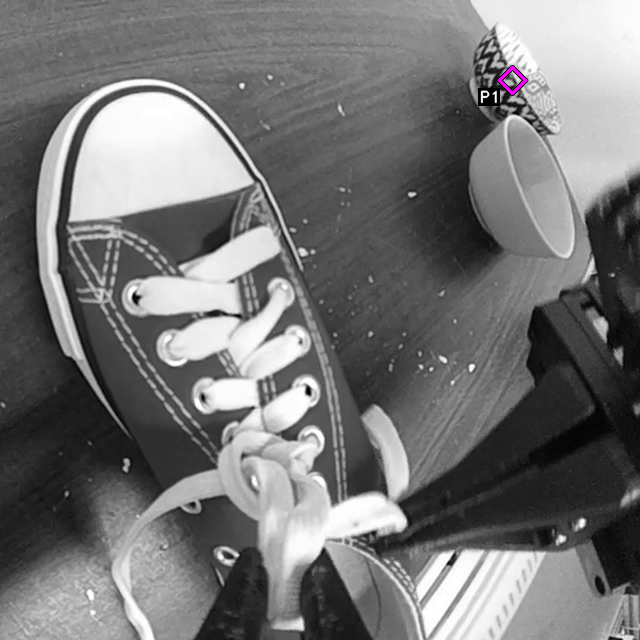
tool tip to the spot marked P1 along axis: 28.7 centimeters
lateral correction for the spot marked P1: right
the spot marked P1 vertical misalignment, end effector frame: up by 15.3 centimeters
